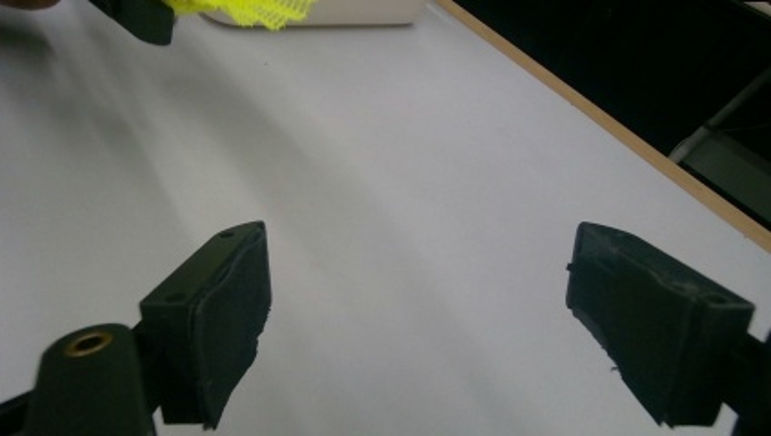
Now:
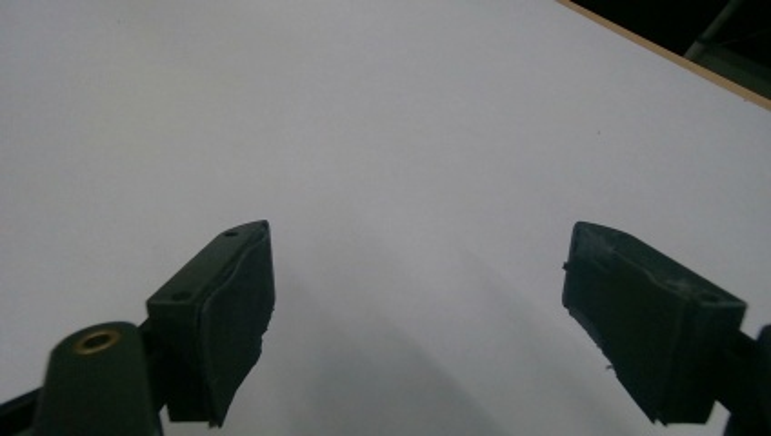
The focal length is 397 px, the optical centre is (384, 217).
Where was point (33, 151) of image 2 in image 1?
[151, 265]
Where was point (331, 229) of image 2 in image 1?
[392, 363]
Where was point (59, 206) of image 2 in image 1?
hidden
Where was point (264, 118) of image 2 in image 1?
[336, 239]
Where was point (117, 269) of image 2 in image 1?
hidden
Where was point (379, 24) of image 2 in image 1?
[431, 135]
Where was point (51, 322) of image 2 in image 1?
out of view
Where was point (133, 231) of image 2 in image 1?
hidden
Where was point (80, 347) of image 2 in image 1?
on the gripper
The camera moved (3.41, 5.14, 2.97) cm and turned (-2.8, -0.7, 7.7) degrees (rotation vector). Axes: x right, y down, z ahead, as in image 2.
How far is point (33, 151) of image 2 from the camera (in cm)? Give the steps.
In image 1: (151, 265)
Lens distortion: small
With the camera's turn undone = (151, 265) rotated by (2.8, 0.7, -7.7) degrees = (166, 275)
Parallax in x = 166 − 33 = 133 px
Pixels from centre = 166 − 384 = -218 px
Depth = (focal length × move right − pixels from centre × move ahead) / parallax = (397 × 3.41 − (-218) × 2.97) / 133 = (1353.77 − (-647.46)) / 133 = 2001.23 / 133 = 15.0 cm
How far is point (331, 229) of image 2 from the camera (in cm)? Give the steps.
In image 1: (392, 363)
Lens distortion: small
With the camera's turn undone = (392, 363) rotated by (2.8, 0.7, -7.7) degrees = (415, 339)
Parallax in y = 339 − 229 = 110 px
Pixels from centre = 339 − 217 = 122 px
Depth = (focal length × move down − pixels from centre × move ahead) / parallax = (397 × 5.14 − 122 × 2.97) / 110 = (2040.58 − 362.34) / 110 = 1678.24 / 110 = 15.3 cm
